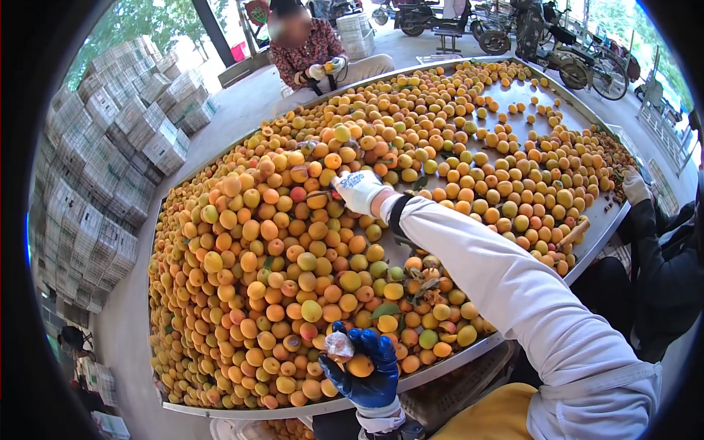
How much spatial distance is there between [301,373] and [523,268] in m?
0.46

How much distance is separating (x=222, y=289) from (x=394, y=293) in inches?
15.16

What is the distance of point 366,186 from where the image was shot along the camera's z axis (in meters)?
0.44

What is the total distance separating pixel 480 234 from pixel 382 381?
0.26 metres

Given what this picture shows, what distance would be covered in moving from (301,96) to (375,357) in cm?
118.5

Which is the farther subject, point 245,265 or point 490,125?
point 490,125

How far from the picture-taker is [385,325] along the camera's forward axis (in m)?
0.41

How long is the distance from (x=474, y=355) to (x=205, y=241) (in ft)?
2.09

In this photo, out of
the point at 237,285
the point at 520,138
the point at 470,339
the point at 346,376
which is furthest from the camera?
the point at 520,138

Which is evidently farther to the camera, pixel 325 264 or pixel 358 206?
pixel 325 264

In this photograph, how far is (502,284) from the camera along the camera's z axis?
0.22 metres

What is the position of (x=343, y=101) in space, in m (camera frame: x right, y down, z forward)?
(-0.103, -0.456, 0.766)

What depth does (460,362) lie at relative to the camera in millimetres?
338

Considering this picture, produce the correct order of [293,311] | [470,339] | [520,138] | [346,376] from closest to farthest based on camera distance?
[346,376] → [470,339] → [293,311] → [520,138]

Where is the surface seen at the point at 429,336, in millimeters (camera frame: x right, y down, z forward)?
(117, 226, 394)

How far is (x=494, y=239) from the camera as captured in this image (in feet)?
0.85

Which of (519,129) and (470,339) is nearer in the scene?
(470,339)

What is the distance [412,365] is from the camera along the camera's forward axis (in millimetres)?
376

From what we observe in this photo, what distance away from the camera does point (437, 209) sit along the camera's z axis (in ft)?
1.11

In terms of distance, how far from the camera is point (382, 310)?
434 mm

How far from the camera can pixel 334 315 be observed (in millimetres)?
418

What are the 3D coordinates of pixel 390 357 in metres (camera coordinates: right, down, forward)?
(0.031, 0.201, 0.290)

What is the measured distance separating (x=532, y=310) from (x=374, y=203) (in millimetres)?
321
